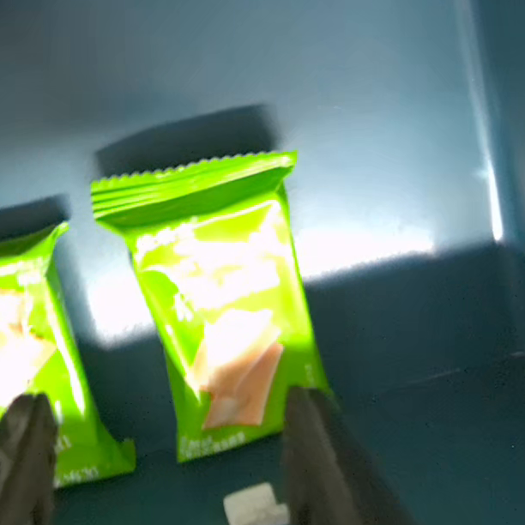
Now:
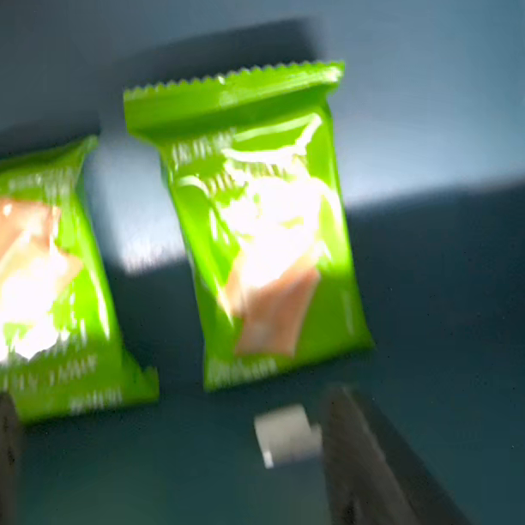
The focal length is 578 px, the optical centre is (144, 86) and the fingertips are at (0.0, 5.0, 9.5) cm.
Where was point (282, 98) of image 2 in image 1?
[240, 185]
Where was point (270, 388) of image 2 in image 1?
[239, 459]
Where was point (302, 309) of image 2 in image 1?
[267, 381]
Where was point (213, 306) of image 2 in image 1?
[182, 384]
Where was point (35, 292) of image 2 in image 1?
[10, 375]
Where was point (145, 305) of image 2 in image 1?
[118, 383]
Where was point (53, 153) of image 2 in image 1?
[25, 242]
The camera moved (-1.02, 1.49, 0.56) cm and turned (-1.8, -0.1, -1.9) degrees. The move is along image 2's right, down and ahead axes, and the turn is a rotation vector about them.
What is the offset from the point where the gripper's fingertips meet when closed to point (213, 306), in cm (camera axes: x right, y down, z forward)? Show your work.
In image 1: (182, 384)
Lens distortion: small, but non-square pixels can throw off triangulation
Depth by eye ≈ 17.1 cm
Right of the camera ≈ 2.0 cm
Down from the camera ≈ 6.1 cm
Offset = (right, down, depth) − fingertips = (2.0, 6.1, 17.1) − (0.0, 5.0, 9.5) = (2.0, 1.1, 7.6) cm
Is that point where the fingertips would close? no
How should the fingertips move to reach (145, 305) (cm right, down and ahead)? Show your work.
In image 1: (118, 383)
Lens distortion: small, but non-square pixels can throw off triangulation
Depth by eye ≈ 18.7 cm
Right of the camera ≈ 0.0 cm
Down from the camera ≈ 6.7 cm
Offset = (right, down, depth) − fingertips = (0.0, 6.7, 18.7) − (0.0, 5.0, 9.5) = (0.0, 1.7, 9.2) cm
Is that point where the fingertips would close? no
